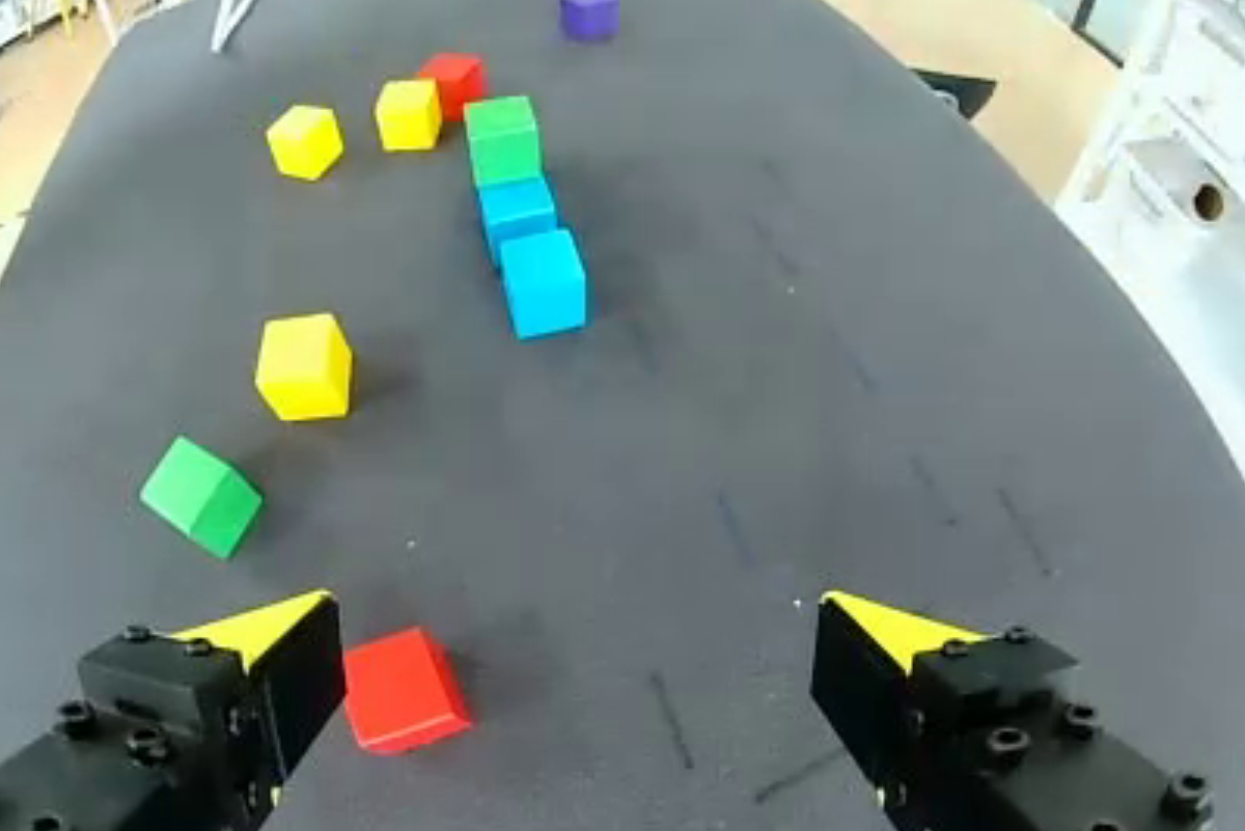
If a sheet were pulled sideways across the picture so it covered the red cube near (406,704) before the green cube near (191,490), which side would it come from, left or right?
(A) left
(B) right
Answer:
B
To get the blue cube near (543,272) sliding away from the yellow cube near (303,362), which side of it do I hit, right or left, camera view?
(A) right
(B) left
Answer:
B
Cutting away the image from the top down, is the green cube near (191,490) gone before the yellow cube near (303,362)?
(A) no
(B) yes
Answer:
A
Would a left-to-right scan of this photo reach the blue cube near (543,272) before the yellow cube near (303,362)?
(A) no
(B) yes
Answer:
A
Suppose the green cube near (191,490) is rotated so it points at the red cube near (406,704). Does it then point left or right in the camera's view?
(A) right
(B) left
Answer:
A
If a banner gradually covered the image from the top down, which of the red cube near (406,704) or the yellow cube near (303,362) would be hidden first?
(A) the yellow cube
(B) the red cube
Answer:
A
